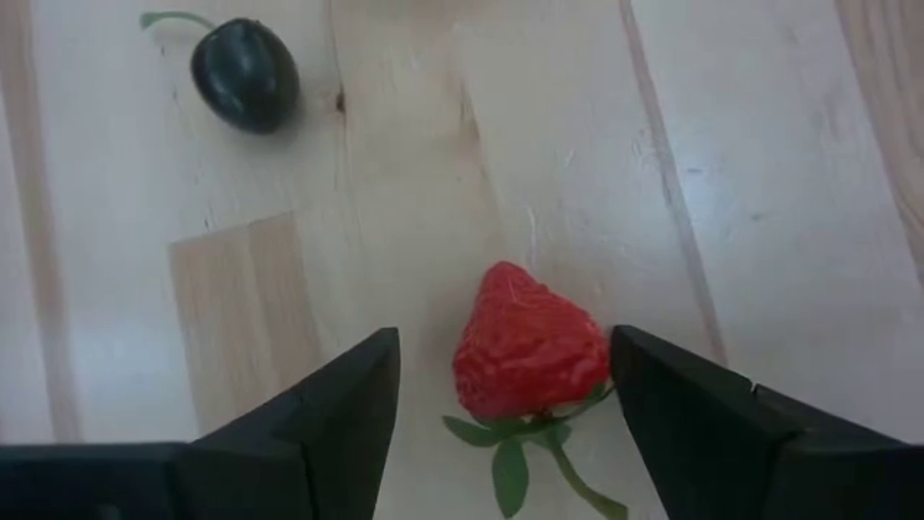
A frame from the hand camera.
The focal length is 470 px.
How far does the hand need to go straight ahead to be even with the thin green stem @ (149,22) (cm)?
5.1 centimeters

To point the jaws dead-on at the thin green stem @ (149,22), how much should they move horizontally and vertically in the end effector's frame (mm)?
left 99 millimeters; up 73 millimeters

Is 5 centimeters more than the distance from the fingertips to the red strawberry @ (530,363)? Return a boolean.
true

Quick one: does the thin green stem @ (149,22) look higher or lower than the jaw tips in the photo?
higher

